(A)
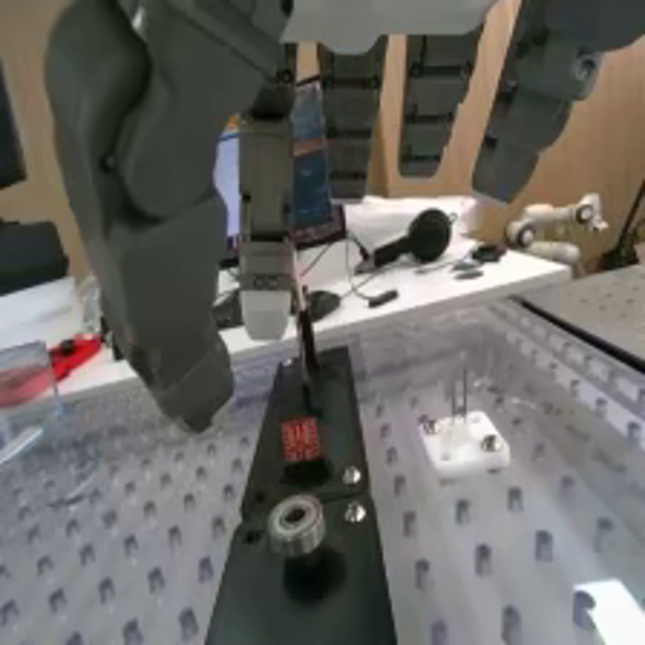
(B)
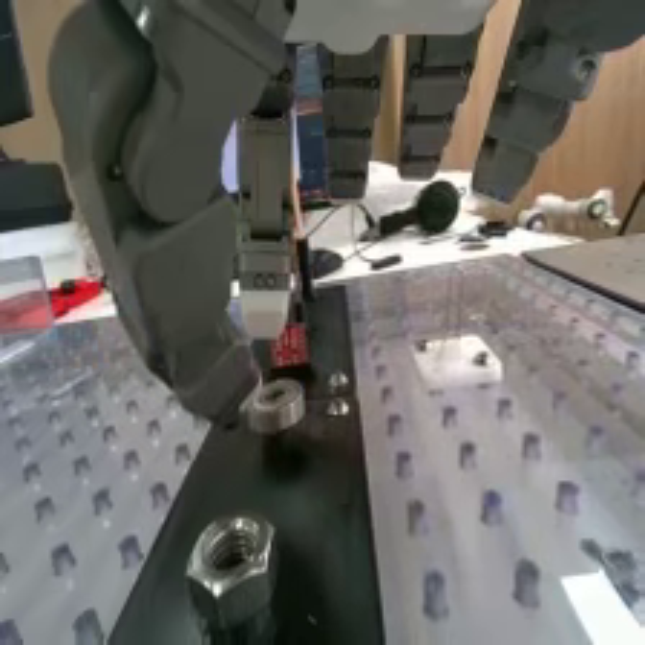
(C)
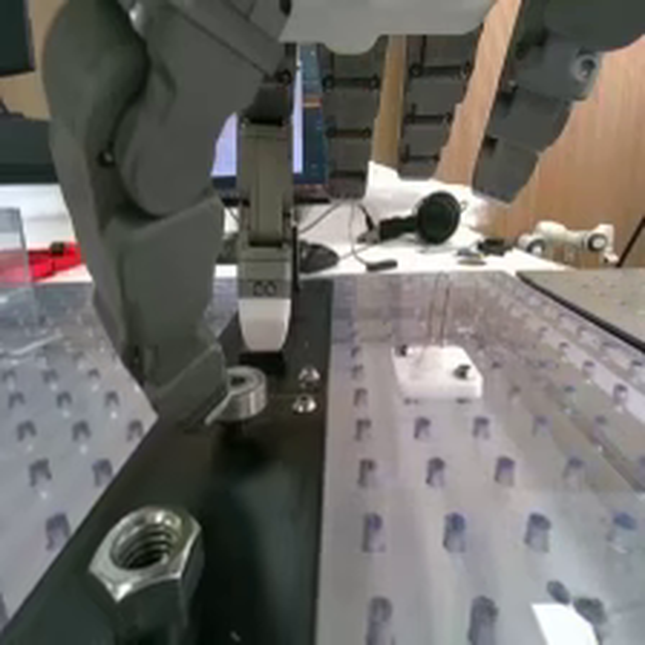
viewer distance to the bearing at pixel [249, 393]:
138 millimetres.
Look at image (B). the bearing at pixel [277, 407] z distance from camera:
148 millimetres.
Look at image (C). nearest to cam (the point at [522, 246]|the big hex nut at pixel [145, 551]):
The big hex nut at pixel [145, 551].
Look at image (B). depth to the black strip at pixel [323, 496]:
130 millimetres.
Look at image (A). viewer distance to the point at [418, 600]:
146 millimetres.
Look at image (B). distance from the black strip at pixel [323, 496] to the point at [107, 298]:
923 millimetres.
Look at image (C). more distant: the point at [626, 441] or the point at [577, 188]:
The point at [577, 188].
